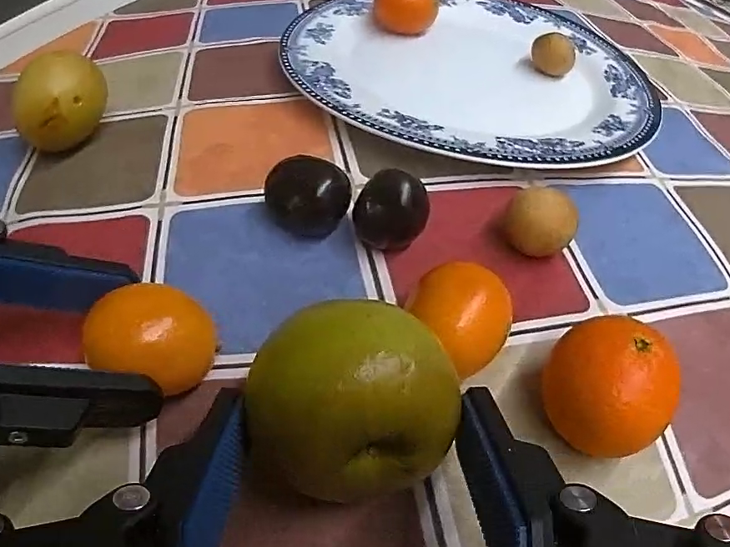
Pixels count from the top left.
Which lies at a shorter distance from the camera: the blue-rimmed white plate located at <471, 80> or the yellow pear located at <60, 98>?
The yellow pear

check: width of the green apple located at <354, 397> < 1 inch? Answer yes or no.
No

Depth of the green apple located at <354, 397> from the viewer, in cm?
Approx. 9.6 centimeters

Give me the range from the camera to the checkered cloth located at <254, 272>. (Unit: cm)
Approx. 17.2 centimeters

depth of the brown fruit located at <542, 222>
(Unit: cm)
Approx. 16.7 centimeters

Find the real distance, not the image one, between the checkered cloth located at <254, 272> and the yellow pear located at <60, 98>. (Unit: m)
Approx. 0.121 meters

